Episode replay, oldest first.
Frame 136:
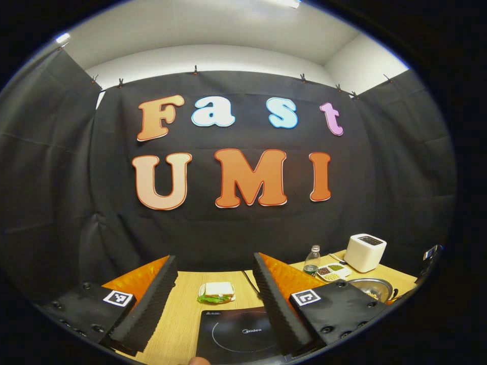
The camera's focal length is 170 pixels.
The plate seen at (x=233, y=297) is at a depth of 46.3cm.
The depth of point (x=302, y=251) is 82.5cm.
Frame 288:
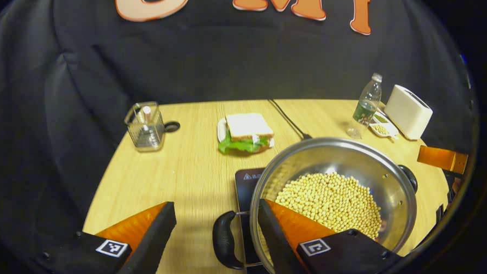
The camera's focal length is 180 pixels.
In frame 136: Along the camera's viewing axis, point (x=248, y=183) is 77.2cm out.
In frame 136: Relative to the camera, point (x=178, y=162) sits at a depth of 72.6cm.
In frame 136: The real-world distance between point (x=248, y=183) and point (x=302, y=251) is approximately 56.2cm.
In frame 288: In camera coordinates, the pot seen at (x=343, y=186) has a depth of 27.0cm.
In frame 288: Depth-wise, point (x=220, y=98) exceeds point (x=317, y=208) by 36.8cm.
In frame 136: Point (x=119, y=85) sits 66.9cm from the camera.
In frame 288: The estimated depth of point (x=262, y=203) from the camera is 14.5cm.
